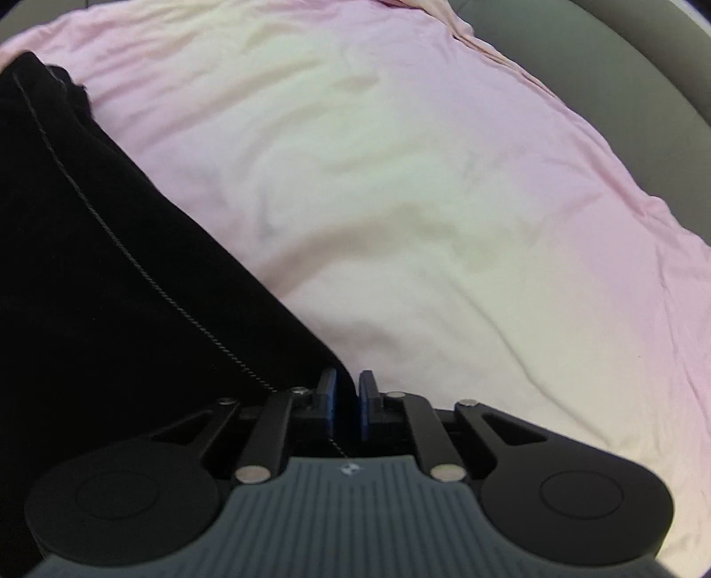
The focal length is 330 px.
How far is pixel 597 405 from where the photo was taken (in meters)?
0.188

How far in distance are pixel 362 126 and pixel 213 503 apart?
265 millimetres

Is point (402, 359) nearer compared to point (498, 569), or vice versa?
point (498, 569)

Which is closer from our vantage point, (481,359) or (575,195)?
(481,359)

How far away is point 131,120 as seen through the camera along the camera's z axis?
19.7cm

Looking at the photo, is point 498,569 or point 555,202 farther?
point 555,202

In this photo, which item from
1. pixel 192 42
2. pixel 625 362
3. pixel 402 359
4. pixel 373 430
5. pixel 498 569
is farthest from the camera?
pixel 192 42

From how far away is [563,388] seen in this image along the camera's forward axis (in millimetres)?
187

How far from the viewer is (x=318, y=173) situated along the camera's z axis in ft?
0.691

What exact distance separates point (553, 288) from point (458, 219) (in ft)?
0.301

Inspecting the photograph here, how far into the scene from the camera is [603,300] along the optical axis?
0.232 m

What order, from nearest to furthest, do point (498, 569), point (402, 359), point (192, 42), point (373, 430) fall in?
point (498, 569)
point (373, 430)
point (402, 359)
point (192, 42)

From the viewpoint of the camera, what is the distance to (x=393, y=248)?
199 millimetres

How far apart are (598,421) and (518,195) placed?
197 millimetres

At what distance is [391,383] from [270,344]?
0.066 m

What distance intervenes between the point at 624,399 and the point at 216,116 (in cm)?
39.9

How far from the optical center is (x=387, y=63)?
305 mm

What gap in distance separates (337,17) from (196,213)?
435 mm

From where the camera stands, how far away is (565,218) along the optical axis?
0.859 feet

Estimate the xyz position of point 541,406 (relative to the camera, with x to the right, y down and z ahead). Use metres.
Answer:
(0.120, 0.065, 0.179)

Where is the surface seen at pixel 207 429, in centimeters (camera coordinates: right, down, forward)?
(-3.6, 3.2, 7.4)

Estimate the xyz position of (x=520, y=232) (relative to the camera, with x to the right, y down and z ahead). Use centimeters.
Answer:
(13.3, -5.6, 23.5)

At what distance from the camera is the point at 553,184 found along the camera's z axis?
0.279 meters
